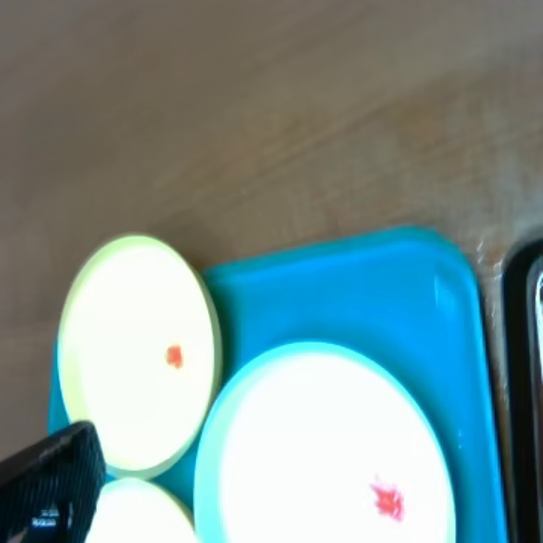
gripper to the turquoise rectangular plastic tray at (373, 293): go left or go right?
a: right b: left
a
How far must I push the gripper forward so the fingertips line up with the turquoise rectangular plastic tray?
a: 0.134 meters b: 0.083 meters c: 0.051 meters d: 0.218 meters
d
